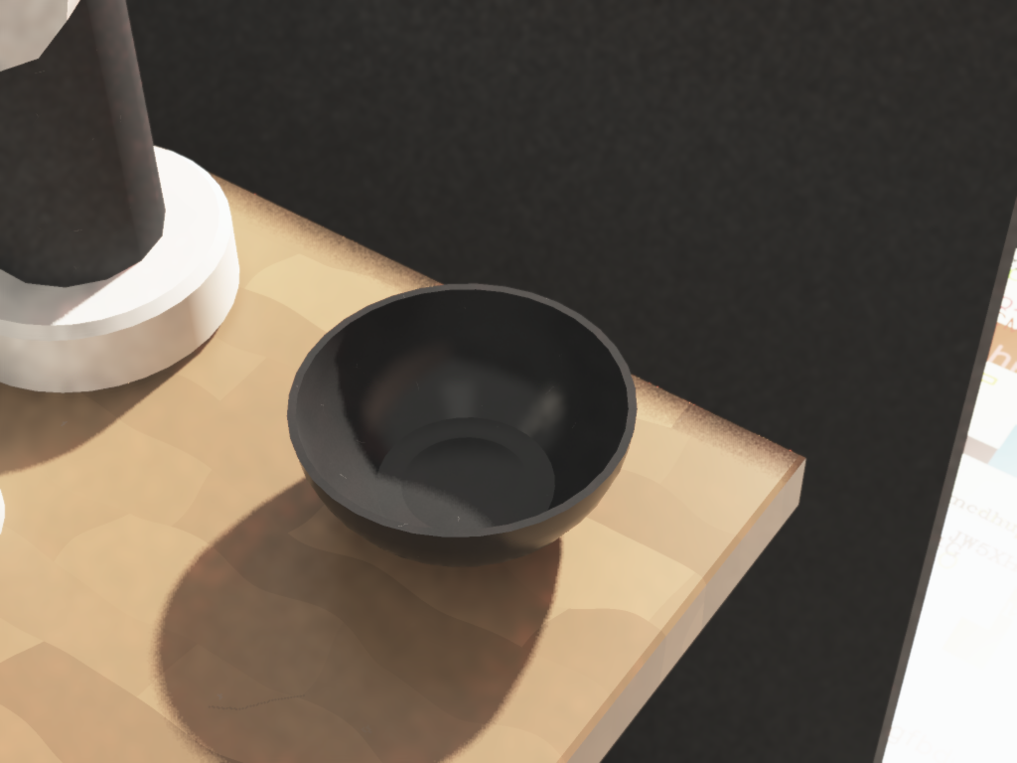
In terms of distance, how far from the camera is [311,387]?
0.61 metres

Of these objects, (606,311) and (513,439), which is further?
(606,311)

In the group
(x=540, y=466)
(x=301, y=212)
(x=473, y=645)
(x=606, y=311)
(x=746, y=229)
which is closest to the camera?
(x=473, y=645)

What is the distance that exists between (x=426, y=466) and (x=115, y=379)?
0.410 ft

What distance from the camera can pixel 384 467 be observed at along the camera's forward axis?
0.63m

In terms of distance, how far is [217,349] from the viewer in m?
0.68

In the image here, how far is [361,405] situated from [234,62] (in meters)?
0.39

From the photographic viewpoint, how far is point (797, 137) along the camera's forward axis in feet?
2.48

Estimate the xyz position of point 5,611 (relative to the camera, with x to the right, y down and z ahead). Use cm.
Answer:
(-17.0, 7.8, 59.3)

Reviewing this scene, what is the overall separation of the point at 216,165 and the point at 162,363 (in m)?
0.39

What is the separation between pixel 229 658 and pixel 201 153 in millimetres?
515

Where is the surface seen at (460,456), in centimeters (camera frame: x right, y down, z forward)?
(-1.7, 2.7, 63.5)

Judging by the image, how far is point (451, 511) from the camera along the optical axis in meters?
0.62

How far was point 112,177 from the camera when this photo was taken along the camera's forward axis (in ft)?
2.07

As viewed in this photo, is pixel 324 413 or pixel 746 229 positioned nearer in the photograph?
pixel 324 413

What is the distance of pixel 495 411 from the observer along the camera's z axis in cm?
64.6

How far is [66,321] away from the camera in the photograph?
2.106 feet

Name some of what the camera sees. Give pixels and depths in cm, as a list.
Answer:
- bowl (462, 422): 64.6 cm
